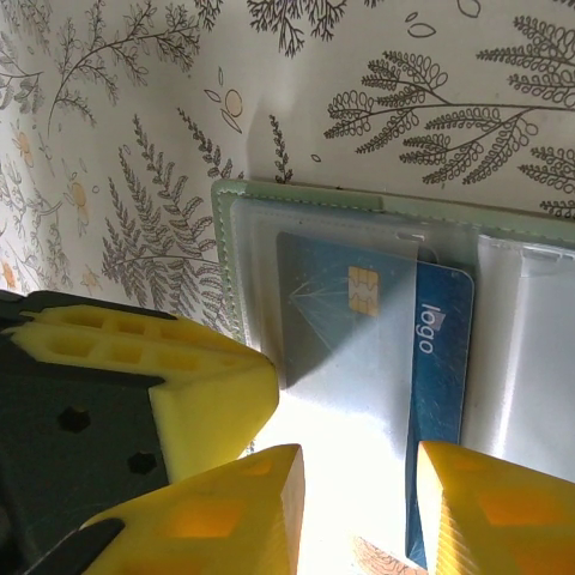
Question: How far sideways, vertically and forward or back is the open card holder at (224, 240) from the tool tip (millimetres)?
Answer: 43 to the left, 21 up, 76 forward

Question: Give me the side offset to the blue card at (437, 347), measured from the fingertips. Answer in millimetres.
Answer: 18 to the right

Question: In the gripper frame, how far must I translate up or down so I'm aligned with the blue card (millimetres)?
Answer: 14 up

